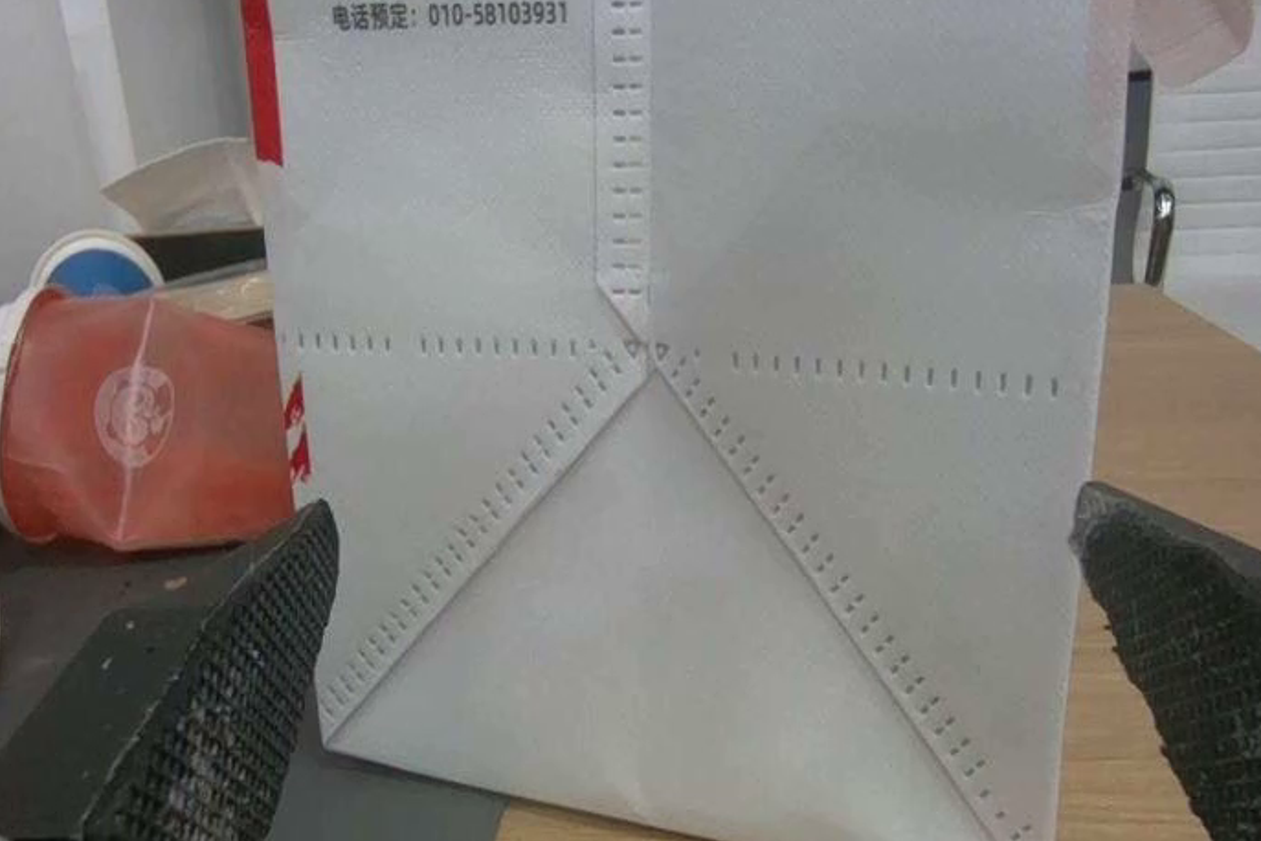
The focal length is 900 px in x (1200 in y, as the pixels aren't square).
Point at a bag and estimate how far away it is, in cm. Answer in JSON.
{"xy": [702, 340], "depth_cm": 19.9}
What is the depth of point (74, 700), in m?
0.083
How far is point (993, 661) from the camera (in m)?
0.196
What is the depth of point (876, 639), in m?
0.204
